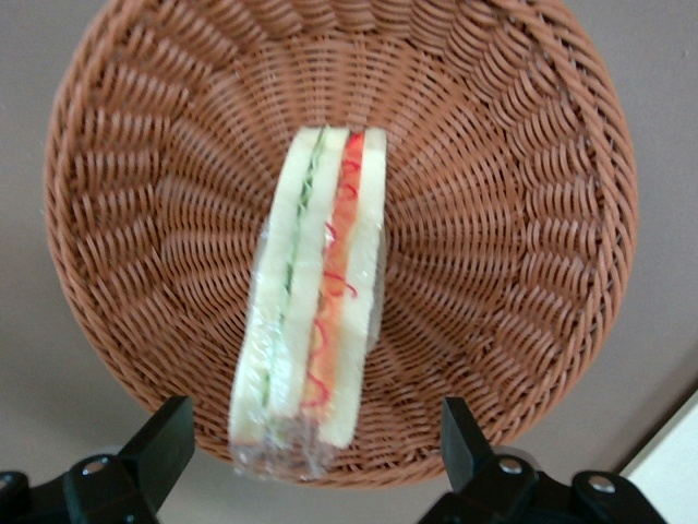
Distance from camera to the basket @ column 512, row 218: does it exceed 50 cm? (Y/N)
N

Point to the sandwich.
column 314, row 307

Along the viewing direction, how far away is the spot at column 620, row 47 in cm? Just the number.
21.9

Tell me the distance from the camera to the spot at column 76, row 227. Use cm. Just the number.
22.3

